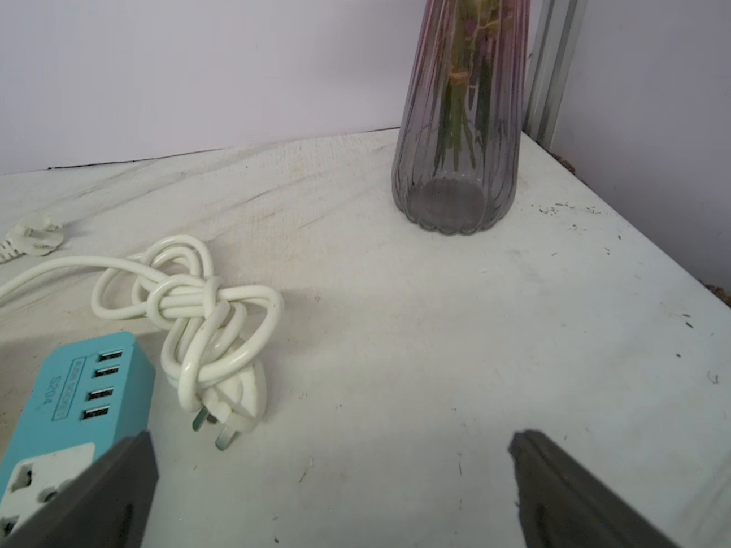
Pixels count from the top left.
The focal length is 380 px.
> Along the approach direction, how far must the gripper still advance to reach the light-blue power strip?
7.6 cm
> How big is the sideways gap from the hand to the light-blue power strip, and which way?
left by 12.2 cm
